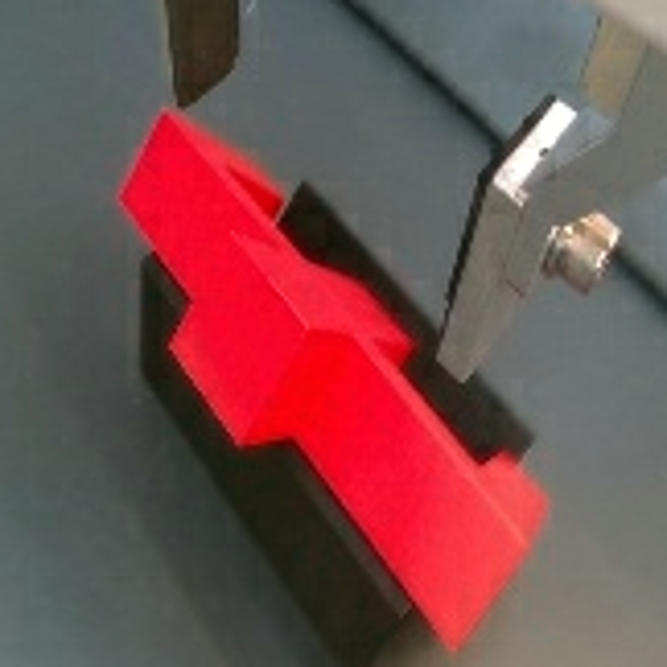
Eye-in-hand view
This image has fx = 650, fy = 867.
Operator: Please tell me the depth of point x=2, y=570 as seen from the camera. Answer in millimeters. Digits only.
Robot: 203
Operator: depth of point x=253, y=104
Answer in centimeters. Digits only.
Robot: 35.0
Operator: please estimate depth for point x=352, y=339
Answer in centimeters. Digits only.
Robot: 18.9
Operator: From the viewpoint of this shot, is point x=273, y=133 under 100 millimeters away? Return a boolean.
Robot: false
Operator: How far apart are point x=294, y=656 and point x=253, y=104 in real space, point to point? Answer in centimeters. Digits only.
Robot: 22.3
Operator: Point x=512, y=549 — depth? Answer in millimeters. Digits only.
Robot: 172
